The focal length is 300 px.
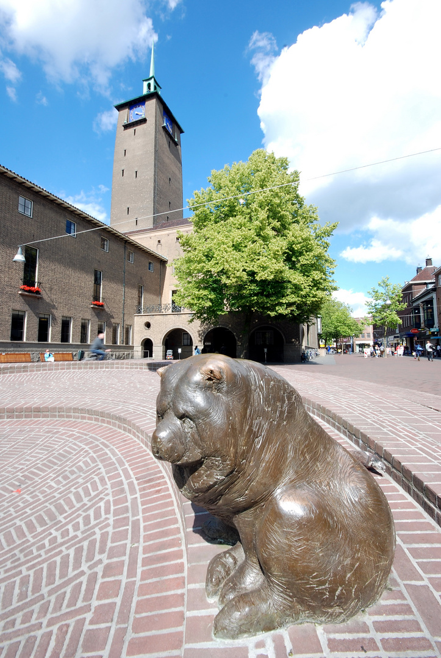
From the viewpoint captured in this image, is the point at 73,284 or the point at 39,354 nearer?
the point at 39,354

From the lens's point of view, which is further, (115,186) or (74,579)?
(115,186)

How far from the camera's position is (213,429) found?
1.16m

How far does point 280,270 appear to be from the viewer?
1514cm

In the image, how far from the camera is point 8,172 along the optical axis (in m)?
17.1

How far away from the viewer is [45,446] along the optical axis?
183 inches

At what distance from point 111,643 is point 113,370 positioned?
34.5 feet

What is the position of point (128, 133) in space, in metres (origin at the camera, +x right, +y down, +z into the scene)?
(-12.36, -26.24, 40.19)

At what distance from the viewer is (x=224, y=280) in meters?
15.7

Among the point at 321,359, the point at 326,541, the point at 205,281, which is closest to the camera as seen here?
the point at 326,541

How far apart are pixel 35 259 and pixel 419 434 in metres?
22.3

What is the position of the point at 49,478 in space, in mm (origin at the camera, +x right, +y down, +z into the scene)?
(-2114, 1847, 3693)

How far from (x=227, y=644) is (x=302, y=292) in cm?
1551

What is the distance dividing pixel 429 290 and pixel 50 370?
50783mm

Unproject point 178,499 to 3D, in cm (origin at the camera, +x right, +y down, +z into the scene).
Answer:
(-36, 146, 256)

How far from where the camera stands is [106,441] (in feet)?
14.9

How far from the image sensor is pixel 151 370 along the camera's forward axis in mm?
12156

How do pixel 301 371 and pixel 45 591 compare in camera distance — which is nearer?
pixel 45 591

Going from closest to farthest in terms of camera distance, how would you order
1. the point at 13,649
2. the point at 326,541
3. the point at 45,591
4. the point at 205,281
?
the point at 326,541
the point at 13,649
the point at 45,591
the point at 205,281

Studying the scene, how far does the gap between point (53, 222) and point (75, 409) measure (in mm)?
19375

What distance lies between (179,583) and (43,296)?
70.6 feet

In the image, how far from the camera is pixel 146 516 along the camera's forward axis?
8.29 feet

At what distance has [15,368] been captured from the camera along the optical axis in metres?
10.9
